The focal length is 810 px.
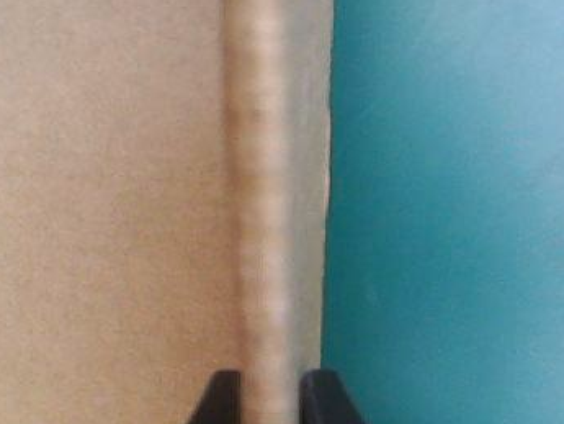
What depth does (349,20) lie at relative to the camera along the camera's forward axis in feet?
0.642

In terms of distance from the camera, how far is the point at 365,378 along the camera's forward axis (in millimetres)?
215

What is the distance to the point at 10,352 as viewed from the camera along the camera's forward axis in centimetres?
20.8

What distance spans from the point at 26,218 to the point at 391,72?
0.097 m

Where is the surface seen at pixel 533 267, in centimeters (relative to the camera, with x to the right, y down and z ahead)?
(6.2, 1.4, 20.0)

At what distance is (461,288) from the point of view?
20.5 cm

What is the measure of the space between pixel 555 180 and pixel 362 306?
0.057 m

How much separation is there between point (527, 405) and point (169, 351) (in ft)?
0.302

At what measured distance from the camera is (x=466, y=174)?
19.9cm

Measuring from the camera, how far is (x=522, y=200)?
0.197m

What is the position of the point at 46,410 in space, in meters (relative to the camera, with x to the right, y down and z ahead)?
(-0.061, 0.052, 0.210)

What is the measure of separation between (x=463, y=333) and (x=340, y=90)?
0.069 m

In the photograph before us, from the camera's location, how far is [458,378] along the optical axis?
0.689ft

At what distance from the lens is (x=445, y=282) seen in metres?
0.206

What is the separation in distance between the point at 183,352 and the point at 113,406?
2.4cm

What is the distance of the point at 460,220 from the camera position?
0.660 feet

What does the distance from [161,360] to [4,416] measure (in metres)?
0.047

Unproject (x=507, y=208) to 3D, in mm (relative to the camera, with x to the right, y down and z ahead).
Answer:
(55, -1, 199)
